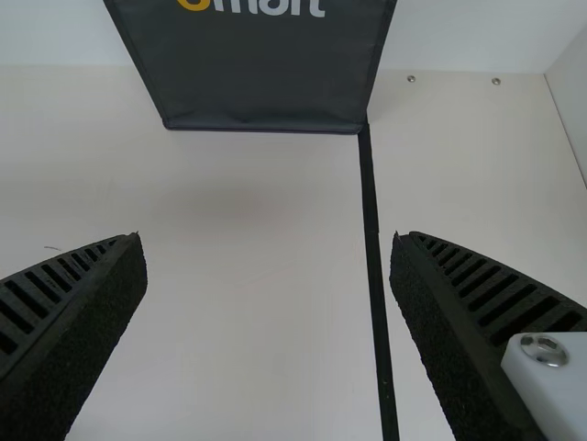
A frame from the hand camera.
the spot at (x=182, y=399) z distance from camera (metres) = 0.385
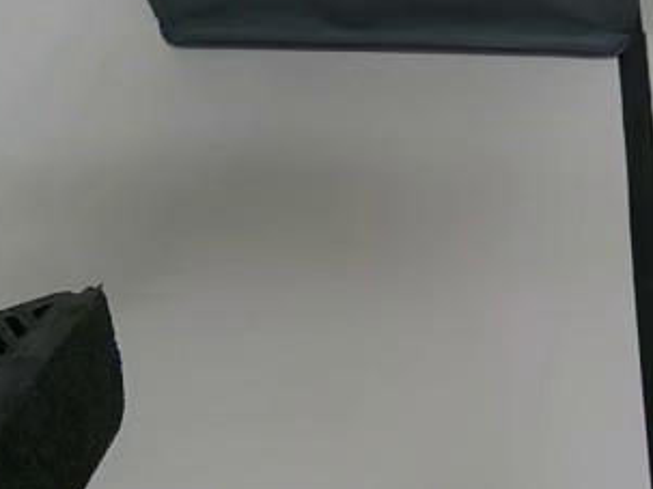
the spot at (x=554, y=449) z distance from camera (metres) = 0.420
